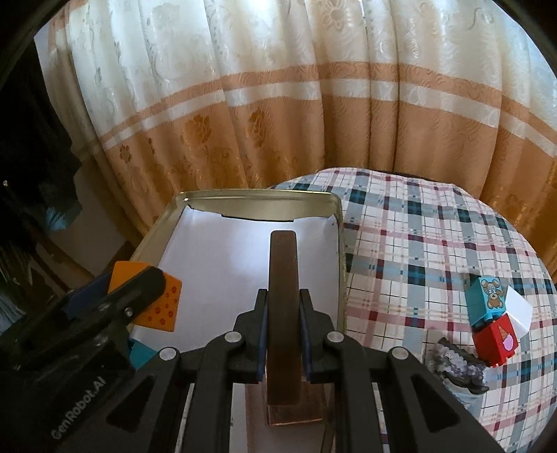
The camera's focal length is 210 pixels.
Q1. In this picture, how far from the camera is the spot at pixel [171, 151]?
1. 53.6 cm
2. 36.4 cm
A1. 1. 53.6 cm

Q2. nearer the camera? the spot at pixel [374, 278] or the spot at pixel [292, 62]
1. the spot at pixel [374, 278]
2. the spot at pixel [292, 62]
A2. 1. the spot at pixel [374, 278]

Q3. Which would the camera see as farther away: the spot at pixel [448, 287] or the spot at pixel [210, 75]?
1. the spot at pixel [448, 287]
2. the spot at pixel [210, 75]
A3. 2. the spot at pixel [210, 75]

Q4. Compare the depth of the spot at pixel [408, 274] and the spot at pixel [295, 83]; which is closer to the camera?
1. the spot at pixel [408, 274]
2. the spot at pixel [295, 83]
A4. 1. the spot at pixel [408, 274]

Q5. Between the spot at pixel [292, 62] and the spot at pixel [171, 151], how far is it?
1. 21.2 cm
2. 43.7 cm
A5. 2. 43.7 cm

